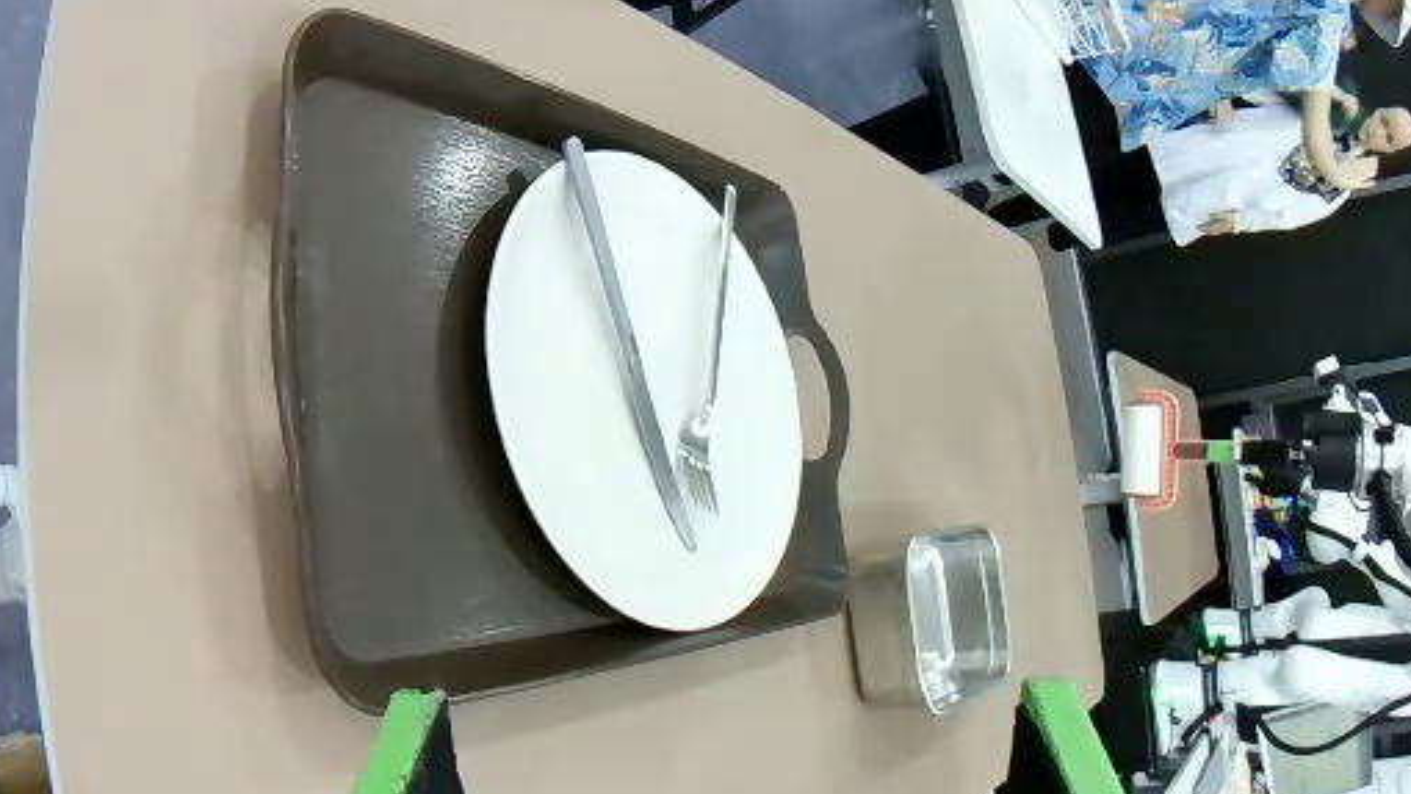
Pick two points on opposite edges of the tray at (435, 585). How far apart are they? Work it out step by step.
Real size ~ 28.1 cm
Opposite edges: (522, 78), (598, 668)
Size in the image = sqrt((598 - 522)**2 + (668 - 78)**2) = 595 px
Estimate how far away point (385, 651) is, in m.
0.38
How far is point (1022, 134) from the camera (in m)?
1.36
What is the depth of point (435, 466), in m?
0.42
